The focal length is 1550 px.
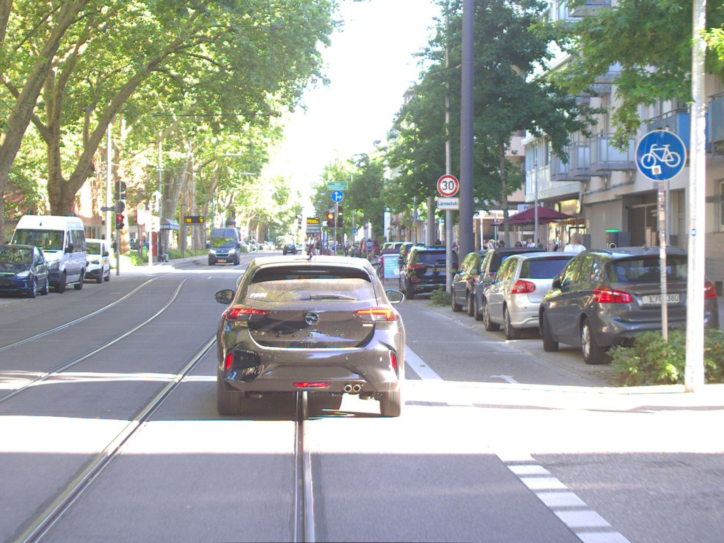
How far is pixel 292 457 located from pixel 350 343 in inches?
78.4

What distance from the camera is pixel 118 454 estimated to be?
451 inches

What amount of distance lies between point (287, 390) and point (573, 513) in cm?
442

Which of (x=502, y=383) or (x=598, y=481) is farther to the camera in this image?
(x=502, y=383)

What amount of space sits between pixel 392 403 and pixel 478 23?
88.0ft

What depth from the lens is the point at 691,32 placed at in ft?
57.9

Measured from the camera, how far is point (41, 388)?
16838 mm

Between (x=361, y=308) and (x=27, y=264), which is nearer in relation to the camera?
(x=361, y=308)

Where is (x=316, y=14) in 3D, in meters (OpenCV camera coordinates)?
(-1.88, -10.52, 63.95)

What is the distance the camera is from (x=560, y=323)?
23625 mm

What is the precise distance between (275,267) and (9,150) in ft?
143

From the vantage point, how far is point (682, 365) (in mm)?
17828

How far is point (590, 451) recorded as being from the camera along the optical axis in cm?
1178

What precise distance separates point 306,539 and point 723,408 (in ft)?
27.2

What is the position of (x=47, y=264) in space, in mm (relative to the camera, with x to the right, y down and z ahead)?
(-9527, -224, 46882)

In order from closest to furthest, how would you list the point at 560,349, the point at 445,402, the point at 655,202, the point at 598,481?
the point at 598,481 < the point at 445,402 < the point at 560,349 < the point at 655,202

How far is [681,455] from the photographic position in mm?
11554

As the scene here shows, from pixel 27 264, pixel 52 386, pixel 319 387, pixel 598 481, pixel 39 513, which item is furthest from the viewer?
pixel 27 264

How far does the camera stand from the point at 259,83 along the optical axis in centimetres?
6661

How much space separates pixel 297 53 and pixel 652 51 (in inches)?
1843

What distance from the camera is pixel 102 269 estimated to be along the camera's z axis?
5654 centimetres

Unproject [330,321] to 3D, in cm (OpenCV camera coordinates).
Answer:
(-27, 43, 1320)

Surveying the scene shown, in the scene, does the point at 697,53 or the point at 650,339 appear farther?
the point at 650,339
